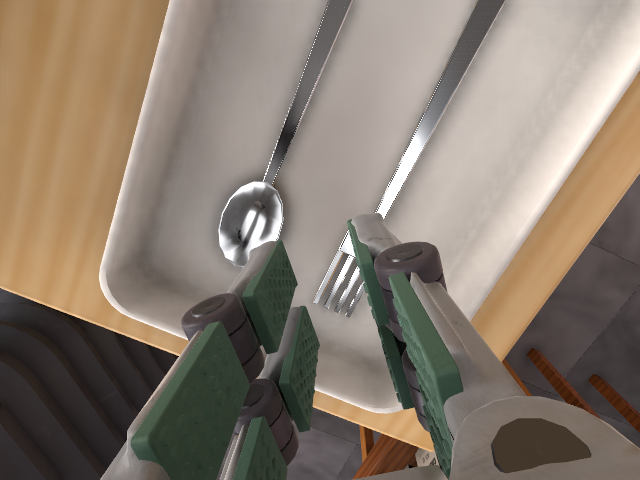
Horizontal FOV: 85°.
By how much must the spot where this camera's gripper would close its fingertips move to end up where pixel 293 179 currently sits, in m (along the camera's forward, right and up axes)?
(0.056, -0.018, 0.056)

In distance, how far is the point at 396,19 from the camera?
158 millimetres

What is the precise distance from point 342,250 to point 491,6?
130 millimetres

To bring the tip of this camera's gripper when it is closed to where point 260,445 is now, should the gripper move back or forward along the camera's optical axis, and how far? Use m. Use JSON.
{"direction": "back", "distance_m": 0.040}

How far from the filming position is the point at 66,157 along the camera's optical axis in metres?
0.189

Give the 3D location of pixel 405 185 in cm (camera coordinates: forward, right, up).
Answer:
(18.1, 4.4, 2.8)

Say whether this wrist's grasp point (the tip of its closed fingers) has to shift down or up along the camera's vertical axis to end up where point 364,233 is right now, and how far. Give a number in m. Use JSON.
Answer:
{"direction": "up", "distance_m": 0.026}

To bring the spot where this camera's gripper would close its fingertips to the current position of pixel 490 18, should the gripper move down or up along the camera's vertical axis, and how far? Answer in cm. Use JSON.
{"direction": "up", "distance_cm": 12.1}

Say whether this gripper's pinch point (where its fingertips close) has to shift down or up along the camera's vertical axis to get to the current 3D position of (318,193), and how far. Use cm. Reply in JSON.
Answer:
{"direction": "up", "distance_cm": 4.9}

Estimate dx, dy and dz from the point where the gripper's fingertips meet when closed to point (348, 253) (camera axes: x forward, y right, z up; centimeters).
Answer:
(6.4, 1.1, 1.7)

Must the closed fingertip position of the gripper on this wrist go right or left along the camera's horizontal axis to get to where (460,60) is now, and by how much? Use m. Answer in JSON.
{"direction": "right", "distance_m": 0.059}

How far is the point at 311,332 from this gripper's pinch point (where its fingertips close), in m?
0.023

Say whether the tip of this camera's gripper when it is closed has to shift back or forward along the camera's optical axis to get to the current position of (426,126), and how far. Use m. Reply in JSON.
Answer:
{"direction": "forward", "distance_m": 0.042}

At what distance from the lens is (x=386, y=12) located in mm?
158

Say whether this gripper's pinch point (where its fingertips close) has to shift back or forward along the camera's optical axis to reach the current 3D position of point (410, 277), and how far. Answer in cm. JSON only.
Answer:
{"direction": "back", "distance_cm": 4.7}

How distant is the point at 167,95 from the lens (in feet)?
0.485

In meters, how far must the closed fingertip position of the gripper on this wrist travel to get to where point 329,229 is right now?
0.070

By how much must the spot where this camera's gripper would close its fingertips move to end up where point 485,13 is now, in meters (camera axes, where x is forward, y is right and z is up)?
(0.027, 0.068, 0.123)
